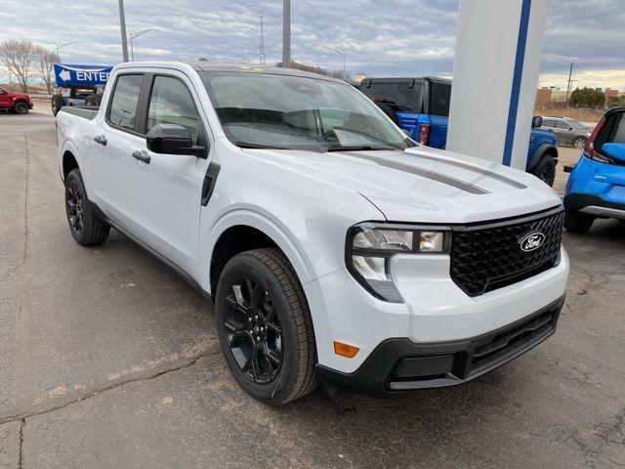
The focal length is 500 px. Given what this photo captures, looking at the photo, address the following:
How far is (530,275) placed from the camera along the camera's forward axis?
8.32ft

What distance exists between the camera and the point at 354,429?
2.58 m

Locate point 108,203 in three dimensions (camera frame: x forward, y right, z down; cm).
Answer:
(441, -179, -27)

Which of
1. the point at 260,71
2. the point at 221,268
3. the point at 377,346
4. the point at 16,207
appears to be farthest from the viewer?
the point at 16,207

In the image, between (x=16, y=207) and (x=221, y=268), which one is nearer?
(x=221, y=268)

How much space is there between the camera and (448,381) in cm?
217

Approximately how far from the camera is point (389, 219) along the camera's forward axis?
2.08 meters

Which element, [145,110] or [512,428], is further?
[145,110]

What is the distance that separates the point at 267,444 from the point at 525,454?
4.12 ft

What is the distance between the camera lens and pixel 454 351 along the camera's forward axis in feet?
6.91

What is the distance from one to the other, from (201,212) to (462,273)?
1.57 m

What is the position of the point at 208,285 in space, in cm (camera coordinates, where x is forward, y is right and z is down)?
(308, -64, 31)

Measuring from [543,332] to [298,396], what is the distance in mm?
1330

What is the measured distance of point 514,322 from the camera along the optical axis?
2.34m

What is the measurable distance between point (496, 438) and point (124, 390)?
2.03 meters

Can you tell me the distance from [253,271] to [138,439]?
99cm

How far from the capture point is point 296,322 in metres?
2.30

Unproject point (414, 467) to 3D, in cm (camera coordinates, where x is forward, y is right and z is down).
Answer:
(232, 47, 108)

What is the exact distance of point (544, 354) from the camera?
343 centimetres

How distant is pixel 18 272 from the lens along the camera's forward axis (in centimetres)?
465

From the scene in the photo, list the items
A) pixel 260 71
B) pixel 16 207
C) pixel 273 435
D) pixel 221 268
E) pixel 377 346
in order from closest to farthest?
pixel 377 346 < pixel 273 435 < pixel 221 268 < pixel 260 71 < pixel 16 207

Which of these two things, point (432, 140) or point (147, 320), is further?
point (432, 140)

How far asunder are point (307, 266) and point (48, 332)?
2.29 m
